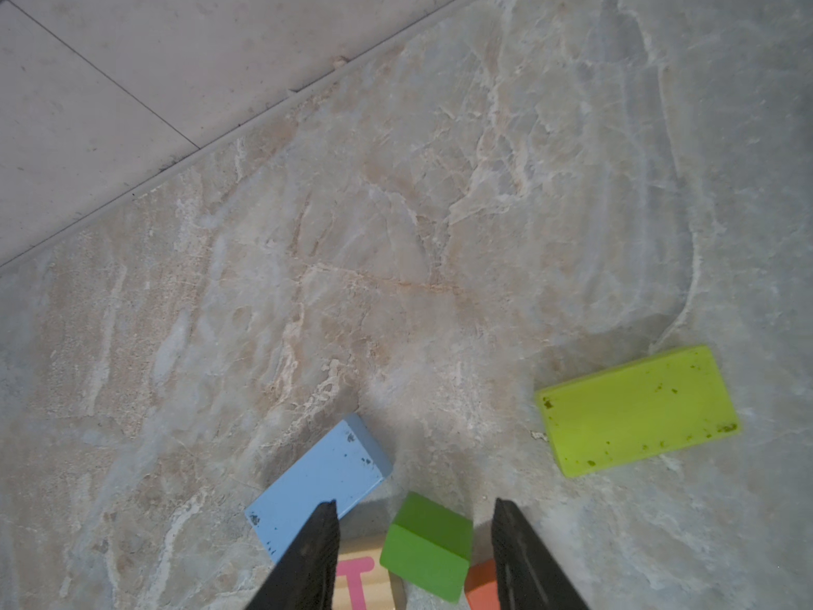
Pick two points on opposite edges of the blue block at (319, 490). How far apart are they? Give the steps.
Actual size ≈ 6.4 cm
Edges: (262, 544), (375, 439)
Size in pixels = √((375 - 262)² + (544 - 439)²) = 154 px
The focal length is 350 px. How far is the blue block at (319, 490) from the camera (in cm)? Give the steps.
Distance = focal length · actual size / size in pixels = 350 · 6.4 / 154 = 14.5 cm
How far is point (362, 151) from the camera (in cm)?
17.3
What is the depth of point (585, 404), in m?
0.130
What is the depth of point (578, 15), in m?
0.157
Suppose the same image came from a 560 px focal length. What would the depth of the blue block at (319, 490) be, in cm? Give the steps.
Distance = focal length · actual size / size in pixels = 560 · 6.4 / 154 = 23.3 cm
